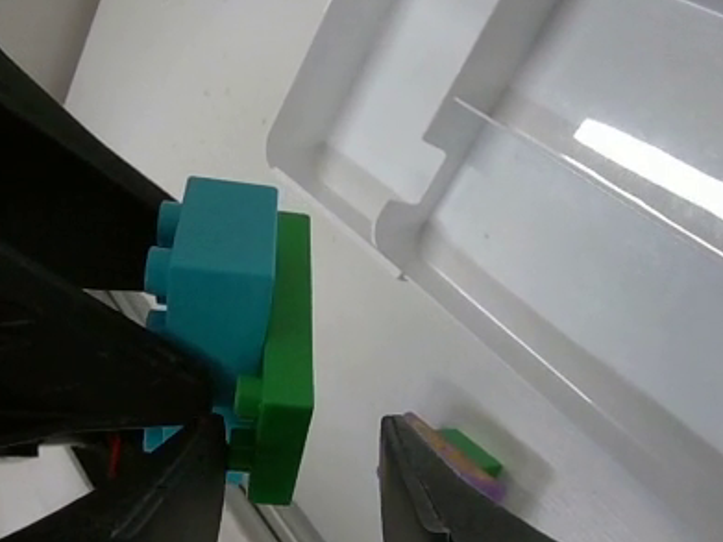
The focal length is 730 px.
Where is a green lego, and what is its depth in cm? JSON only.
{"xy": [272, 400], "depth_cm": 13.1}
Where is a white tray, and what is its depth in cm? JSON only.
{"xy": [605, 117], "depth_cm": 31.7}
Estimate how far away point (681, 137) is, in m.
0.29
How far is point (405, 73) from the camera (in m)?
0.40
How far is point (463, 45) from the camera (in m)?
0.38
